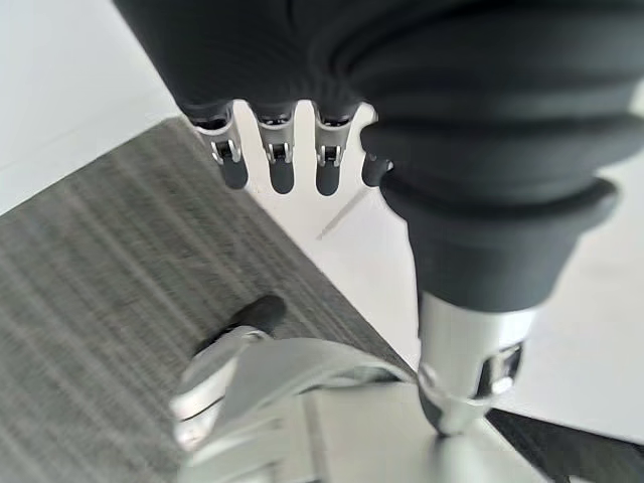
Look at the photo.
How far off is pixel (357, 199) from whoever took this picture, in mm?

Around 402 mm.

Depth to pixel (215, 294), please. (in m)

Around 0.616 m.

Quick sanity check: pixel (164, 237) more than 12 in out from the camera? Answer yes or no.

Yes.

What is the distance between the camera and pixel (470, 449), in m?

Around 0.082 m.

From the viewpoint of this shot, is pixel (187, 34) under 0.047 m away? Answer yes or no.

No.

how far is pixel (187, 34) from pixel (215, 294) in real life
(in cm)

Around 59.9 cm.

